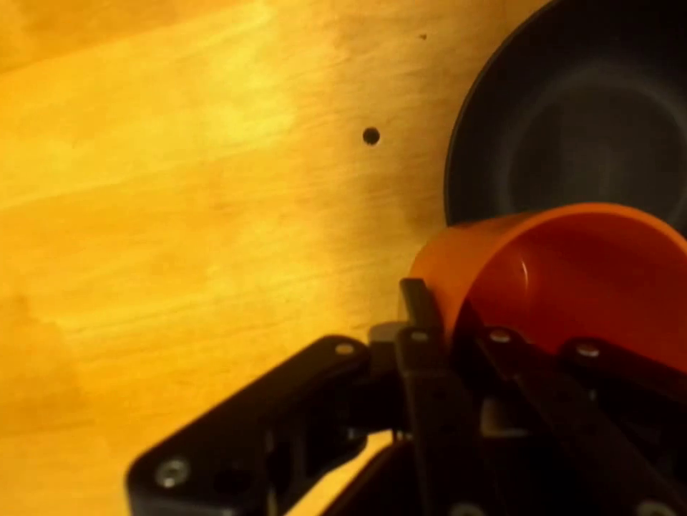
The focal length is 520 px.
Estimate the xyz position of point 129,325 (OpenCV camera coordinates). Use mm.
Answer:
(-145, 46, 354)

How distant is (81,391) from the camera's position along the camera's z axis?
0.370 metres

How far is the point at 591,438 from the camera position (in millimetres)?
86

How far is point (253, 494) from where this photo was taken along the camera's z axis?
0.085m

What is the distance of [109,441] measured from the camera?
0.376 m

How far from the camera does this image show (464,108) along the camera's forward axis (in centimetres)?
23.1

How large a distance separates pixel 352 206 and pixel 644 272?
0.180 m

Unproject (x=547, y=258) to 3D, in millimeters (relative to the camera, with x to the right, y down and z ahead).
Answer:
(80, 0, 207)

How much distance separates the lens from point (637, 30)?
250 millimetres

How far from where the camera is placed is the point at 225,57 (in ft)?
1.008

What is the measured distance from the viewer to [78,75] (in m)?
0.321

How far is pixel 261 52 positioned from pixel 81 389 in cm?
26.1

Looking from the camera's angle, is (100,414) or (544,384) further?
(100,414)

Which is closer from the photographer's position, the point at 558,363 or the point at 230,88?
the point at 558,363

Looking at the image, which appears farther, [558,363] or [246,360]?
[246,360]

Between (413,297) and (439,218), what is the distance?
168 millimetres

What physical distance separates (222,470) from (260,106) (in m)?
0.259

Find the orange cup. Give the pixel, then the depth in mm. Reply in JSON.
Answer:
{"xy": [600, 287], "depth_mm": 185}
